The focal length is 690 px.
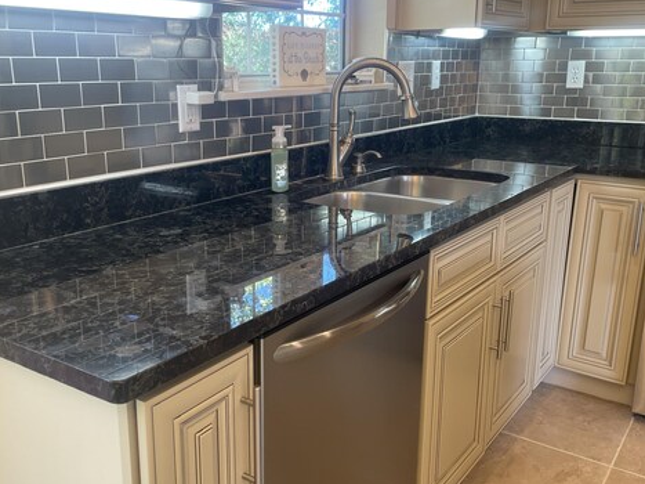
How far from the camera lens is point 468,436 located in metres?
2.01

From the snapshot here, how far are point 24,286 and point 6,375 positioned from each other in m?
0.19

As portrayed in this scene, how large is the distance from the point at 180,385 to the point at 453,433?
3.79 feet

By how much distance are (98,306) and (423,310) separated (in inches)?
31.0

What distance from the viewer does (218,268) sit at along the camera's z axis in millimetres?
1295

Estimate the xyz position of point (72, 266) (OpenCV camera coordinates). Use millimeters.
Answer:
(-475, 46, 1300)

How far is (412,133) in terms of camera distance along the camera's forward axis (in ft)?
9.09

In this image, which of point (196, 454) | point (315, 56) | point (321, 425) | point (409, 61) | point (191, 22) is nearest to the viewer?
point (196, 454)

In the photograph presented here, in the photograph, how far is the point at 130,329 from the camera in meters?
1.00

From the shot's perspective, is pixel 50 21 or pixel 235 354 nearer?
pixel 235 354

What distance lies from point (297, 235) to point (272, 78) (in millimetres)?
712

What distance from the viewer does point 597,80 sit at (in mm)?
3002

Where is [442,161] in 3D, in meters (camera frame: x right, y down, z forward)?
(0.45, -0.31, 2.62)

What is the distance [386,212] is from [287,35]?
24.6 inches

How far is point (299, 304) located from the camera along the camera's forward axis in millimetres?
1142

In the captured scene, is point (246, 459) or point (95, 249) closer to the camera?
point (246, 459)

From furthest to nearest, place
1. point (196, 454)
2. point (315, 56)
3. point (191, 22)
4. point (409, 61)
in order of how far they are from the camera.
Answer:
point (409, 61) → point (315, 56) → point (191, 22) → point (196, 454)

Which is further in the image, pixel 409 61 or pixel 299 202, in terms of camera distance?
pixel 409 61

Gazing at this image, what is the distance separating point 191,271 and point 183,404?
36 centimetres

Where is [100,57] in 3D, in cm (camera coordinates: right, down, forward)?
(-49, -41, 152)

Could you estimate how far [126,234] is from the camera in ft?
5.00

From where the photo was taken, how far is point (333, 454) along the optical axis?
135 centimetres

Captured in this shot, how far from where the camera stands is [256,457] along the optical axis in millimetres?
1130
